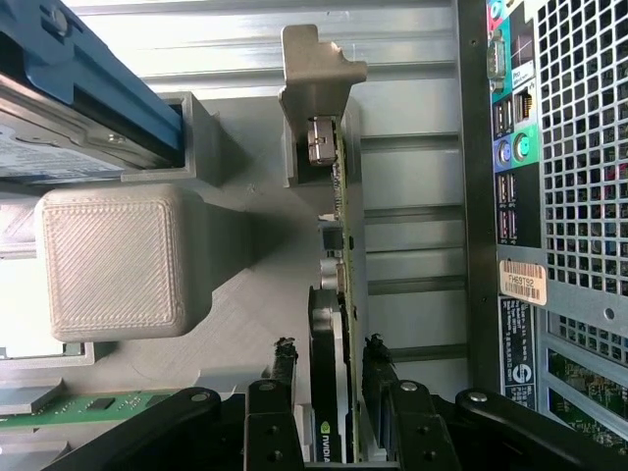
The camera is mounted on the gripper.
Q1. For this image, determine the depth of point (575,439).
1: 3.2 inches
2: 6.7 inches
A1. 1: 3.2 inches

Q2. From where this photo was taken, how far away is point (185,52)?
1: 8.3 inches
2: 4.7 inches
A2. 1: 8.3 inches

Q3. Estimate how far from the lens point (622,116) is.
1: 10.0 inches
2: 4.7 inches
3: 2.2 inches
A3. 2: 4.7 inches

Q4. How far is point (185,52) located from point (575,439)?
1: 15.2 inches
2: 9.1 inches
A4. 2: 9.1 inches

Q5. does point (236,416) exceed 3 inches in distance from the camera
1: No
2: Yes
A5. 2: Yes

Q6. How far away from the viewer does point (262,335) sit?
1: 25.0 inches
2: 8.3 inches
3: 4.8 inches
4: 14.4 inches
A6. 2: 8.3 inches

